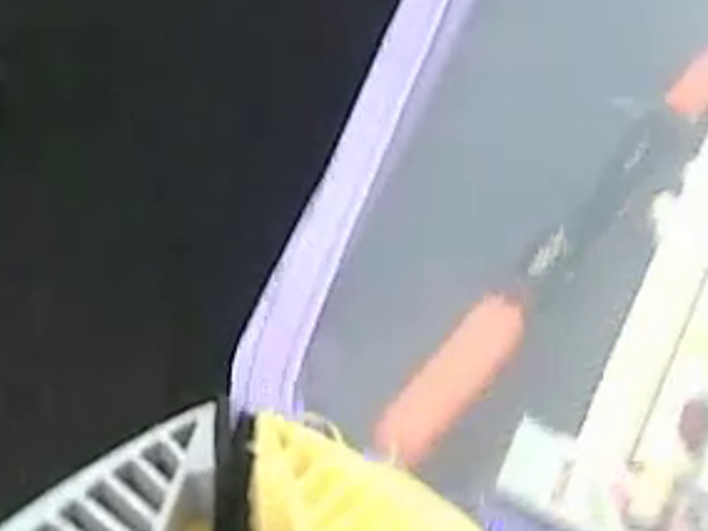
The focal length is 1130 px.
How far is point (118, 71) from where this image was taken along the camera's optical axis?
10.31 inches

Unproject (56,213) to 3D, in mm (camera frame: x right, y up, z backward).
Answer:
(-65, 11, -244)

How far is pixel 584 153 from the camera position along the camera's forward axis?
26.4 centimetres

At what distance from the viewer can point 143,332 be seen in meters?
0.236

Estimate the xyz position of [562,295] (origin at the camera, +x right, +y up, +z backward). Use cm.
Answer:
(4.4, -0.6, -24.7)

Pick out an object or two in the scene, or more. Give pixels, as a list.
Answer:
- orange pen (454,372)

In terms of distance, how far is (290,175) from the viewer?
0.843ft

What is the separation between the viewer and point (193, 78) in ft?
0.867

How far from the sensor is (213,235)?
0.812ft

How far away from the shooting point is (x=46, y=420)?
0.226 metres

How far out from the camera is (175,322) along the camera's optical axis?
238 mm

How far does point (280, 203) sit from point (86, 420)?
63 mm

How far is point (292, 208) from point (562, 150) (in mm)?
64
